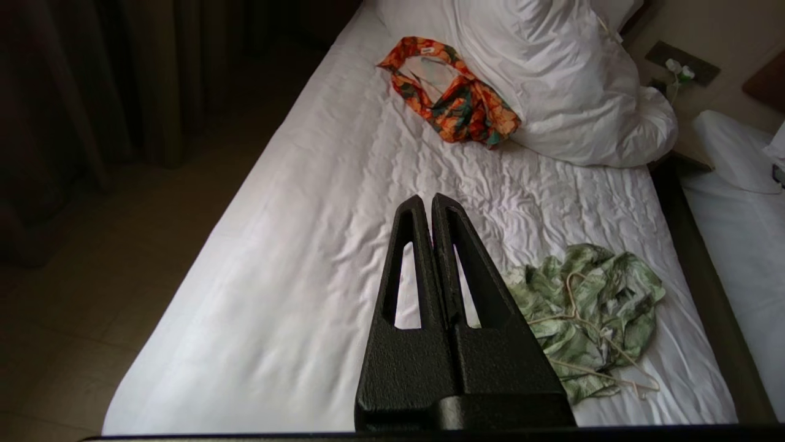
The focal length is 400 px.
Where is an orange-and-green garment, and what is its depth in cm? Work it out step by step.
Location: (456, 93)
Edge pixels: (423, 118), (471, 72)
Size in pixels = √((471 − 423)² + (118 − 72)²) = 66 px
True size ≈ 19.1 cm
Depth = focal length × true size ÷ size in pixels = 400 × 19.1 ÷ 66 = 115.8 cm
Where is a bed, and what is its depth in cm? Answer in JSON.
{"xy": [319, 245], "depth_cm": 78.3}
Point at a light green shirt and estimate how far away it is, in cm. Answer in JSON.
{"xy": [620, 288], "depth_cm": 92.2}
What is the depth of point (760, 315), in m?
1.425
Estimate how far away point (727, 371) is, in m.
1.483
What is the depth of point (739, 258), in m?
1.560
